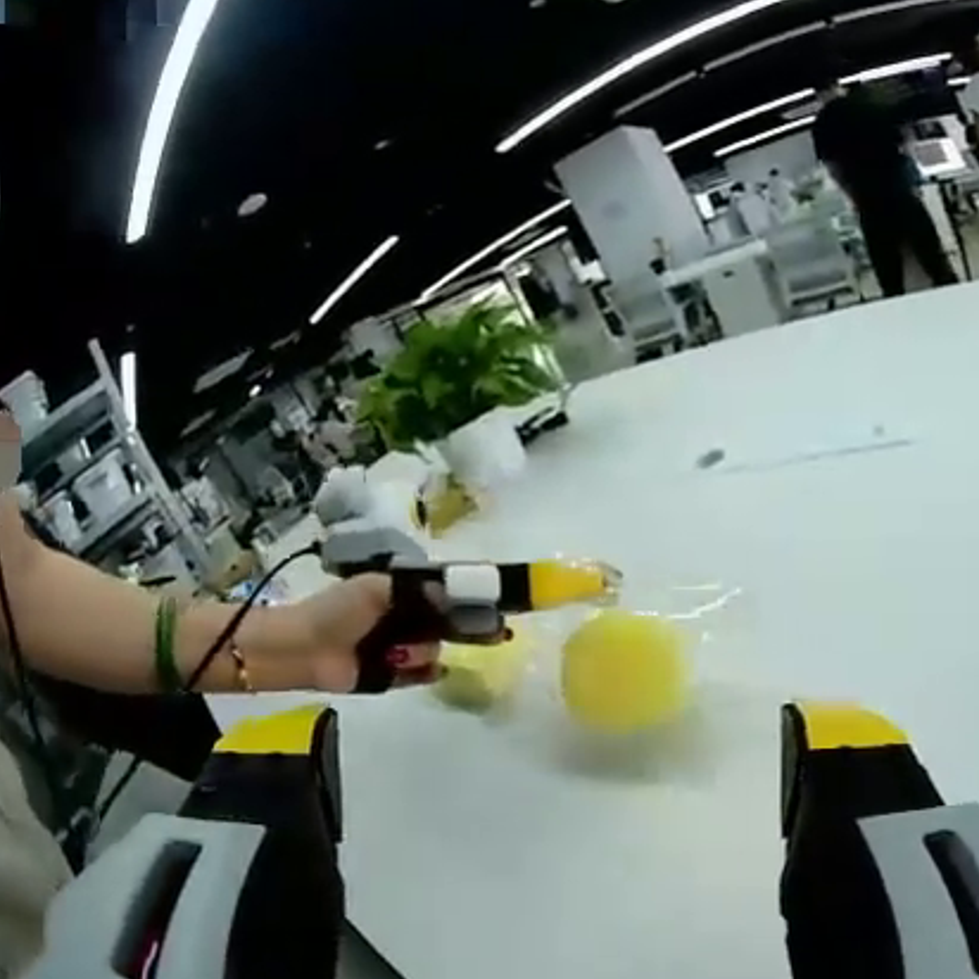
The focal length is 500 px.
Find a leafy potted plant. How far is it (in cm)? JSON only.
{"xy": [464, 369], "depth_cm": 82.9}
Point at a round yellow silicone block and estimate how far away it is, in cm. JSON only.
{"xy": [621, 661], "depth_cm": 28.1}
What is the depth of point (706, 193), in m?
4.993
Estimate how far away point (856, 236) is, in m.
2.409
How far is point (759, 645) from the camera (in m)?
0.320
